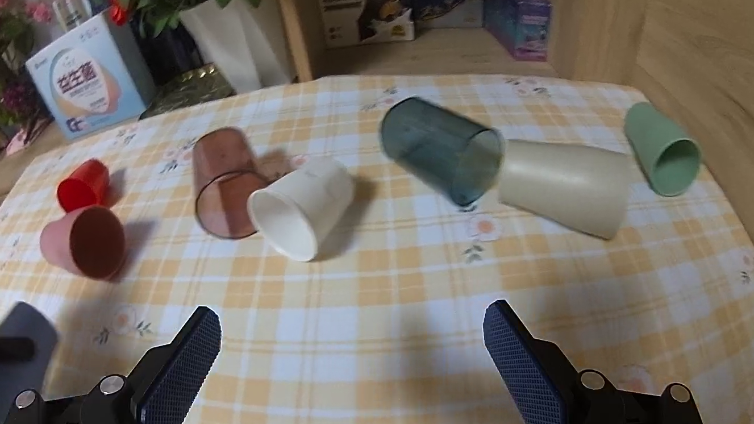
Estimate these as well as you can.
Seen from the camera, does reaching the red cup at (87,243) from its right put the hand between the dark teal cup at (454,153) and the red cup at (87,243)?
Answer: Yes.
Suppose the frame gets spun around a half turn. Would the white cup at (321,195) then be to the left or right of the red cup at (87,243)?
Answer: Left.
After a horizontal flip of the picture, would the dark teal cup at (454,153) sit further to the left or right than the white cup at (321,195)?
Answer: Left.
